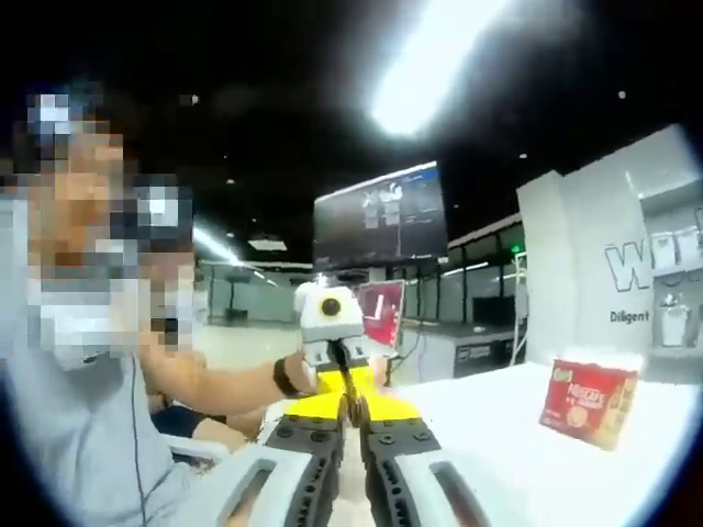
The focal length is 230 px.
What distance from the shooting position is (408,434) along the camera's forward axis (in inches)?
2.63

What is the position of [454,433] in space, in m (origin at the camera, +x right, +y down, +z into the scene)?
(0.225, 0.334, 0.402)

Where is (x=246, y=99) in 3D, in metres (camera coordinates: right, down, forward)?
(-0.905, -1.569, 1.358)

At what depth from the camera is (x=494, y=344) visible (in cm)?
210.3

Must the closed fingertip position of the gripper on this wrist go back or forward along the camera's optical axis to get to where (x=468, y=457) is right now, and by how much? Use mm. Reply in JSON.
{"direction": "back", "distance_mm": 82}

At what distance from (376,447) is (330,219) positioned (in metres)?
0.973

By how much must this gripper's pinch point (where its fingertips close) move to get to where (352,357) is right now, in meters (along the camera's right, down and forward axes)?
(-0.012, 0.023, 0.109)

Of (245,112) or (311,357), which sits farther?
(245,112)

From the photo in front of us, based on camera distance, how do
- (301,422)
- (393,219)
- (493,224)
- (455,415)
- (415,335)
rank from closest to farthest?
(301,422)
(455,415)
(393,219)
(415,335)
(493,224)

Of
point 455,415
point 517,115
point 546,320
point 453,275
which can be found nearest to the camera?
point 455,415

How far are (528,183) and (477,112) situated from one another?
129.0 centimetres

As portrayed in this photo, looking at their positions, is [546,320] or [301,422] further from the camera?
[546,320]

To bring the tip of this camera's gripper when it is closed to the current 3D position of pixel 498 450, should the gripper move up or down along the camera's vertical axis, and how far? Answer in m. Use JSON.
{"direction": "down", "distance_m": 0.273}

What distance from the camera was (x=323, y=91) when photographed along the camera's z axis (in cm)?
137.8

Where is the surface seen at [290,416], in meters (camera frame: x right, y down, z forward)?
(-0.024, 0.052, 0.078)

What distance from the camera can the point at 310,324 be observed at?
27.1 centimetres

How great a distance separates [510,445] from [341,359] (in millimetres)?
412

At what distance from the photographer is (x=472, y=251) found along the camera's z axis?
154.80 inches

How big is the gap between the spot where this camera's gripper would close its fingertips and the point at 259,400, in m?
0.311

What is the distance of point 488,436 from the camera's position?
359 mm

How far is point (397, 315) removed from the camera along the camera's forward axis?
732 mm

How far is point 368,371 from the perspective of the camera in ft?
0.706

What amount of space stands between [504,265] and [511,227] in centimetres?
62.2

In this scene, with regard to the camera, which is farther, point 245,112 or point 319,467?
point 245,112

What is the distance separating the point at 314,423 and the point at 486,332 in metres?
2.573

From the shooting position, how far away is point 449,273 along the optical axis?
453.5cm

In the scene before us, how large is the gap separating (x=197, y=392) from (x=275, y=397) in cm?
15.3
